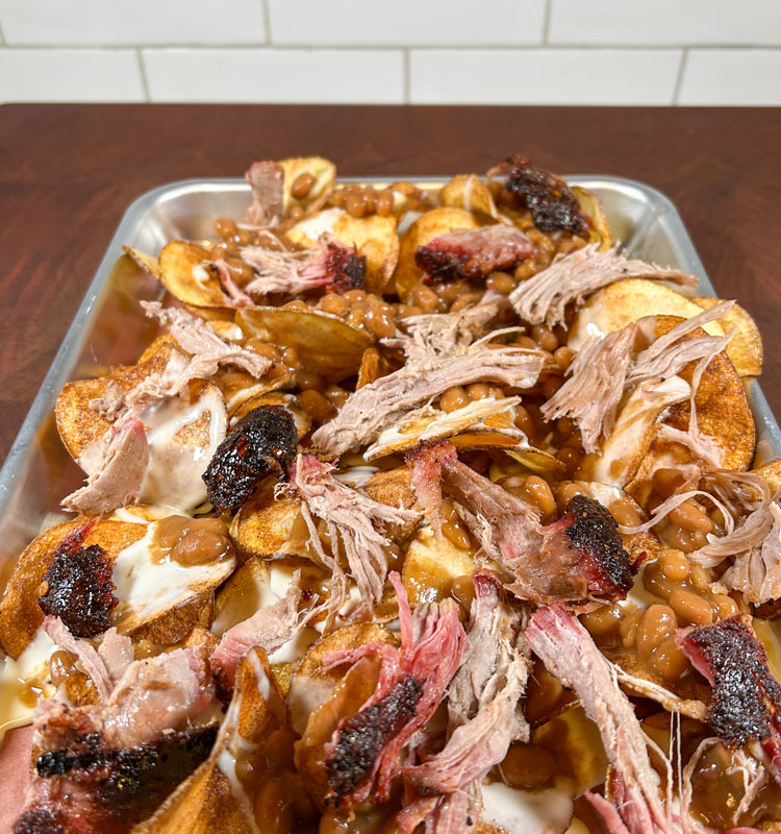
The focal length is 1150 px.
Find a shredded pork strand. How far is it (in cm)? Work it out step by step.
Location: (425, 384)
Endpoints: (312, 436), (535, 350)
Size in the image = sqrt((535 - 312)**2 + (436 - 350)**2) = 239 px
True size ~ 7.9 cm
Depth = focal length * true size / size in the image = 1150 * 7.9 / 239 = 38.0 cm
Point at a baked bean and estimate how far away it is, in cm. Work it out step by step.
Location: (527, 765)
Endpoints: (500, 769), (554, 762)
Size in the image = sqrt((554 - 500)**2 + (769 - 762)**2) = 54 px
True size ~ 1.5 cm
Depth = focal length * true size / size in the image = 1150 * 1.5 / 54 = 31.9 cm
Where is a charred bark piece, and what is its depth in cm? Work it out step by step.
Location: (371, 735)
Endpoints: (331, 787), (416, 679)
Size in the image = sqrt((416 - 331)**2 + (787 - 679)**2) = 137 px
True size ~ 3.4 cm
Depth = focal length * true size / size in the image = 1150 * 3.4 / 137 = 28.5 cm
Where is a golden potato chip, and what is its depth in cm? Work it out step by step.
Location: (631, 310)
Endpoints: (575, 316), (698, 305)
Size in the image = sqrt((698 - 575)**2 + (316 - 305)**2) = 123 px
True size ~ 4.4 cm
Depth = focal length * true size / size in the image = 1150 * 4.4 / 123 = 41.1 cm
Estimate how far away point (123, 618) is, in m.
0.34
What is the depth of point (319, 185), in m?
0.50
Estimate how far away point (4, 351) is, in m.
0.48
